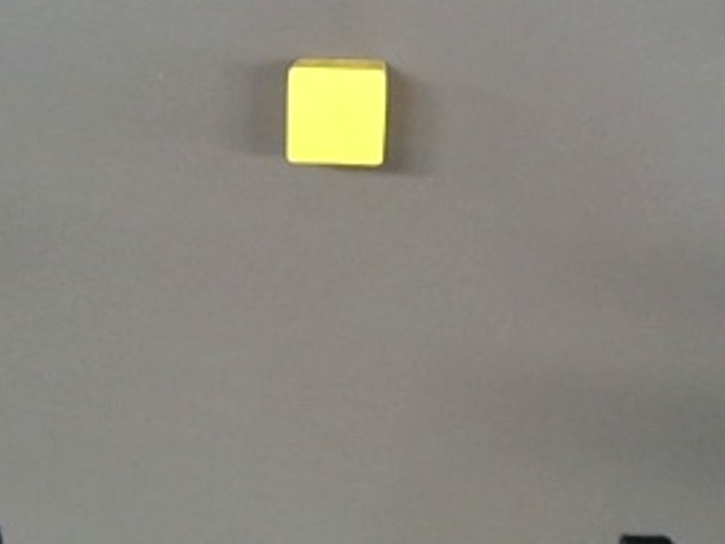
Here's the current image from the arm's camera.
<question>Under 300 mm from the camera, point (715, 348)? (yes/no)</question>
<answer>no</answer>
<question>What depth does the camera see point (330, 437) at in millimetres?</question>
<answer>It's about 633 mm away.</answer>
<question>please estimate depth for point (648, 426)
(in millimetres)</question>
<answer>619 mm, roughly.</answer>
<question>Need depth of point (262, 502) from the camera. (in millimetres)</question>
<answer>Roughly 648 mm.</answer>
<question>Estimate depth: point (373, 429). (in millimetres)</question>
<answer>Maybe 630 mm.</answer>
